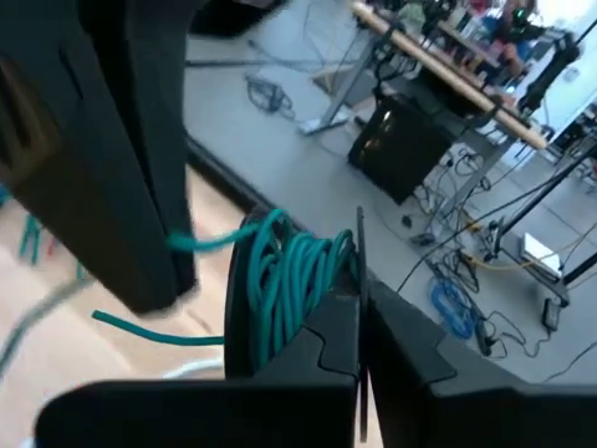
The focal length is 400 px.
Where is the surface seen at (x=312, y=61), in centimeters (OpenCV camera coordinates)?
(13.1, -142.1, 352.9)

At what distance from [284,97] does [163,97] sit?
2811mm

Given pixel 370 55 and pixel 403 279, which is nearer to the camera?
pixel 403 279

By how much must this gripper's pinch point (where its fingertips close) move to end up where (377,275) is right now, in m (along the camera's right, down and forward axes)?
(0.345, 0.216, 1.710)

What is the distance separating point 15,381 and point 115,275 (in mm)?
186

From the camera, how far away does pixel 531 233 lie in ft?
9.678

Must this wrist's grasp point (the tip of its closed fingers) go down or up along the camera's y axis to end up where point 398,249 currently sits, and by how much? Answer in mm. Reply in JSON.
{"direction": "down", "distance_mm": 114}

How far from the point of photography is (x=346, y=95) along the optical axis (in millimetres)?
2689

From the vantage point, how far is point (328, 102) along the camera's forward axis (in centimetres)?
312.1

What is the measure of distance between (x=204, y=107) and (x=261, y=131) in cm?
32.7

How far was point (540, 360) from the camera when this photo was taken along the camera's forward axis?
196.1 centimetres

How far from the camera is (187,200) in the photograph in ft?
0.284

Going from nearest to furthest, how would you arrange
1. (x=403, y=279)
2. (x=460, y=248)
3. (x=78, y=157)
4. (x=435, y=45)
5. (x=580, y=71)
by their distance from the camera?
(x=78, y=157)
(x=403, y=279)
(x=435, y=45)
(x=460, y=248)
(x=580, y=71)

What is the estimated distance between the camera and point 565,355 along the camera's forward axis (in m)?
2.129

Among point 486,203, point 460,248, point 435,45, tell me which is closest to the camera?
point 435,45

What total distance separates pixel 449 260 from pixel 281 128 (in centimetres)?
124.1

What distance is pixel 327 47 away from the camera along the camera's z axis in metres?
3.784

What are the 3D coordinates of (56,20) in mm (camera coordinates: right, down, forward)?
(-39, -33, 67)

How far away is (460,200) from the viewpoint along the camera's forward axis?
254.8cm

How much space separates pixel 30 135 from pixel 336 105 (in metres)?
2.788

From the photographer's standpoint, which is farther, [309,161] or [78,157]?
[309,161]

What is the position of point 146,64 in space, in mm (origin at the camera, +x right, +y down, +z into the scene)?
(-30, -32, 82)

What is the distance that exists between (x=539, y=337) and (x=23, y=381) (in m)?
2.463

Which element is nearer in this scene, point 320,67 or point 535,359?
point 535,359

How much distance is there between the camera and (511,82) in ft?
6.972

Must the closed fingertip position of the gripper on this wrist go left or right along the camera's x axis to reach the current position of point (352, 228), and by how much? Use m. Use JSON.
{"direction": "right", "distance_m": 0.255}

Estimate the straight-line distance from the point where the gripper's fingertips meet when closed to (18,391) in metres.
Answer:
0.202
